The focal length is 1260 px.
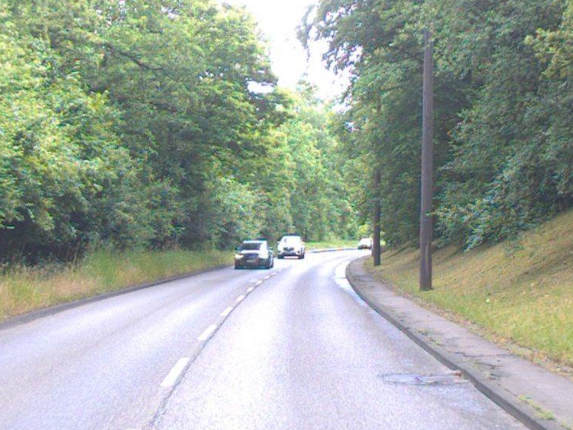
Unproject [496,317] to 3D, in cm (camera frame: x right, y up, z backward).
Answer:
(353, -165, -2117)

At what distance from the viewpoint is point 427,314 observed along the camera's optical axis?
2515 cm

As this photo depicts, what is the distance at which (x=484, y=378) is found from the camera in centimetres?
1344

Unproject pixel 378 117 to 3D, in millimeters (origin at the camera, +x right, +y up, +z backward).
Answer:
(4197, 4201, -57357)

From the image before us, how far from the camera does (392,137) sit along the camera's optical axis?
156 feet

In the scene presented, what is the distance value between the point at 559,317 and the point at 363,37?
105 feet

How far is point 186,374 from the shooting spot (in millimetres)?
14380

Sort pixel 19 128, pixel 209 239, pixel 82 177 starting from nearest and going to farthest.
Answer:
pixel 19 128, pixel 82 177, pixel 209 239

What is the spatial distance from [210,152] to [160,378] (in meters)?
53.0

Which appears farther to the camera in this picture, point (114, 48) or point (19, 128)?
point (114, 48)

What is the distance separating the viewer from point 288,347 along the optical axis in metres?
18.3

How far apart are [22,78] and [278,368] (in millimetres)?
12576

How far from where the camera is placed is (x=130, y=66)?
1803 inches

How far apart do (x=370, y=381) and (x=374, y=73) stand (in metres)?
33.9

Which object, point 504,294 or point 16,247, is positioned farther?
point 16,247

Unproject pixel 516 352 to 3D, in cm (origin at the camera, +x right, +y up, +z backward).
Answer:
(297, -170, -1629)

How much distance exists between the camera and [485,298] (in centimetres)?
2565

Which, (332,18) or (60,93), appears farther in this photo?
(332,18)

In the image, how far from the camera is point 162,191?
5571 cm

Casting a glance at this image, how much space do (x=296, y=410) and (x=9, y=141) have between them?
529 inches

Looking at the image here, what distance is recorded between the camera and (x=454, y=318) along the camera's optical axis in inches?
910

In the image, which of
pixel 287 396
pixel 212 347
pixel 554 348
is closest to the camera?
pixel 287 396

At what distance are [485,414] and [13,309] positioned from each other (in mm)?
12750
